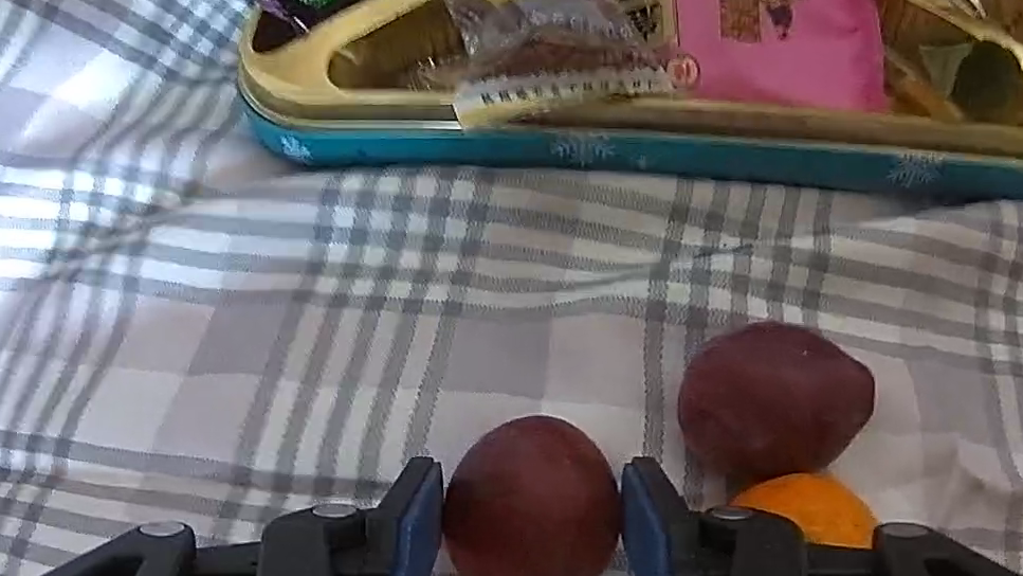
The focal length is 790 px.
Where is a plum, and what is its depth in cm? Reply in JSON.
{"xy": [533, 498], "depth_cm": 15.0}
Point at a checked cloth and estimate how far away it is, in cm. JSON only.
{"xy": [4, 297], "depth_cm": 21.7}
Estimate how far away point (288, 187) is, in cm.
22.7
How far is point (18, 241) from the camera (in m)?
0.221
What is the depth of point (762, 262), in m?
0.205
